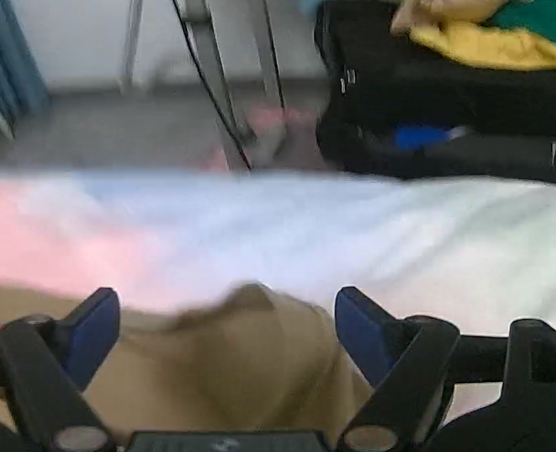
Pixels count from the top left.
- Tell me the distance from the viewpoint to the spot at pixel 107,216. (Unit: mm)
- ~310 millimeters
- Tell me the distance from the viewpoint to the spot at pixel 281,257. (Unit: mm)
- ~282 millimeters
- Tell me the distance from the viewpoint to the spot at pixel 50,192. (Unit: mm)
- ~327 millimeters
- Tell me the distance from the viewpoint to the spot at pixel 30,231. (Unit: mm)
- ~307 millimeters
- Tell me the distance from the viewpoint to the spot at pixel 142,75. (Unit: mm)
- ~1555 millimeters
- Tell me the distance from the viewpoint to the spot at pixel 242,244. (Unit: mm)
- ~289 millimeters
